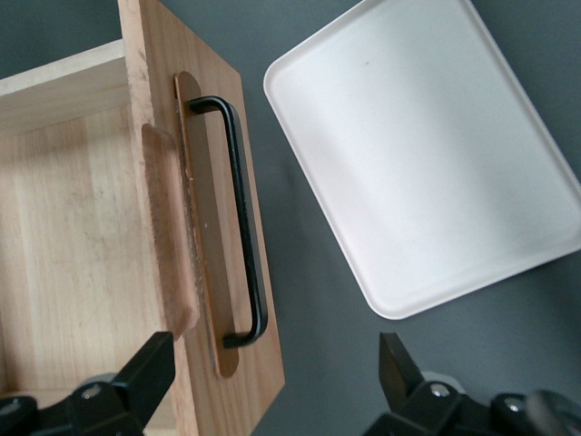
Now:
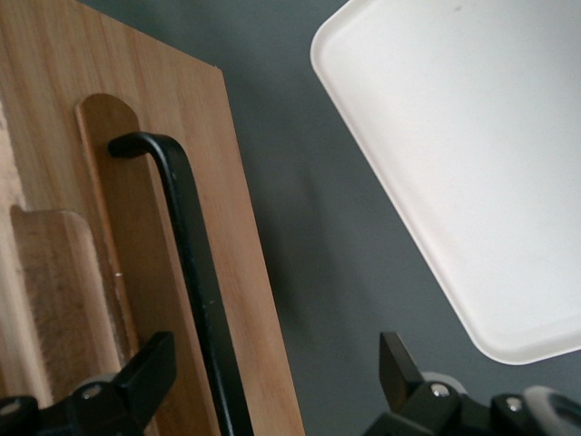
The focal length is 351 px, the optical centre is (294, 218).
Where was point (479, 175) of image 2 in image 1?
[376, 180]
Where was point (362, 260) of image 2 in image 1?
[292, 241]
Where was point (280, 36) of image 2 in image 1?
[241, 67]
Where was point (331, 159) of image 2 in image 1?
[274, 162]
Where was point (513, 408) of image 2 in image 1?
on the gripper
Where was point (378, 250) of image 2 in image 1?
[304, 233]
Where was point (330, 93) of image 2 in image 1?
[276, 112]
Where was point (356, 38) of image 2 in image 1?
[297, 75]
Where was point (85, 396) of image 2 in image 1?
on the gripper
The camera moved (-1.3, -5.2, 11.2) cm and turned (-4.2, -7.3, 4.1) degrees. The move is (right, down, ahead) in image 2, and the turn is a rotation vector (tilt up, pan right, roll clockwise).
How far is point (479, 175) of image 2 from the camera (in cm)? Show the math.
In image 1: (376, 180)
Lens distortion: small
Corrected for the turn = (376, 180) rotated by (4.2, 7.3, -4.1) degrees = (422, 144)
Disparity in x = 422 - 479 = -57 px
Pixels from centre = 422 - 294 = 128 px
Depth = (focal length · move right - pixels from centre · move ahead) / disparity = (351 · (-1.3) - 128 · 11.2) / (-57) = (-456.3 - 1433.6) / (-57) = -1889.9 / (-57) = 33.2 cm
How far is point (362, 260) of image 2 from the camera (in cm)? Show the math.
In image 1: (292, 241)
Lens distortion: small
Corrected for the turn = (292, 241) rotated by (4.2, 7.3, -4.1) degrees = (338, 214)
Disparity in y = 214 - 260 = -46 px
Pixels from centre = 214 - 218 = -4 px
Depth = (focal length · move down - pixels from centre · move ahead) / disparity = (351 · (-5.2) - (-4) · 11.2) / (-46) = (-1825.2 - (-44.8)) / (-46) = -1780.4 / (-46) = 38.7 cm
